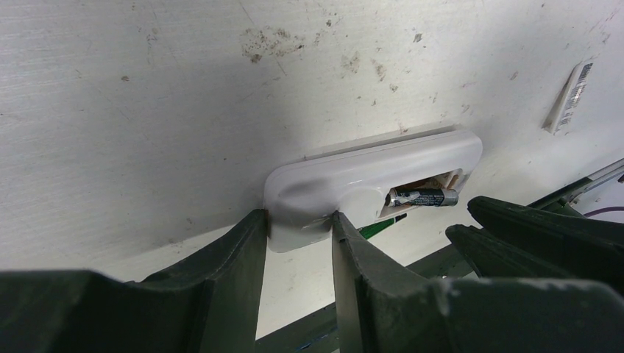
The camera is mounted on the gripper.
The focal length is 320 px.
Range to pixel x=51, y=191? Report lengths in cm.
About 9.8 centimeters.
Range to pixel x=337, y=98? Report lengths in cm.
About 13.1 centimeters.
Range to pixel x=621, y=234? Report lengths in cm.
About 13.6 centimeters.
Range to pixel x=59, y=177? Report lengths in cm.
About 9.7 centimeters.
